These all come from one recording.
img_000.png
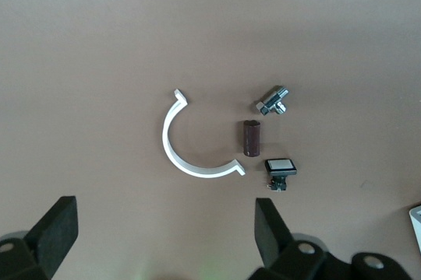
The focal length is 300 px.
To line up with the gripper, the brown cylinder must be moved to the left in this image.
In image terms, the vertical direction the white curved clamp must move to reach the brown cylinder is up.
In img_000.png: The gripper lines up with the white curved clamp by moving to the right.
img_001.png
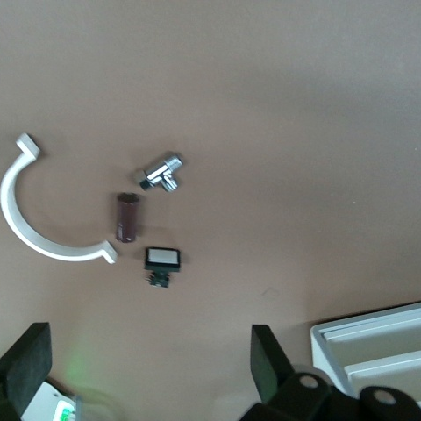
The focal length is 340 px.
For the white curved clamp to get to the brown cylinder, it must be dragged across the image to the right.
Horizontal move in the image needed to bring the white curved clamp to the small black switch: right.
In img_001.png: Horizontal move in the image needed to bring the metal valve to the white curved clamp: left.
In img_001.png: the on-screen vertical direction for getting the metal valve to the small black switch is down
